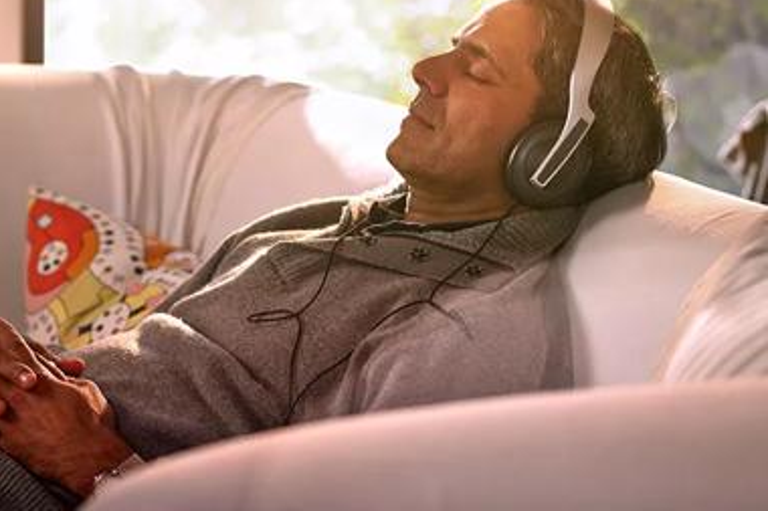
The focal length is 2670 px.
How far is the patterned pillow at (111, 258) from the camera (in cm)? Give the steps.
Edges: (24, 265), (196, 265)
Real span ≈ 16.8 cm
Span in pixels = 196 - 24 = 172 px
Depth = focal length × real span / span in pixels = 2670 × 16.8 / 172 = 260.8 cm
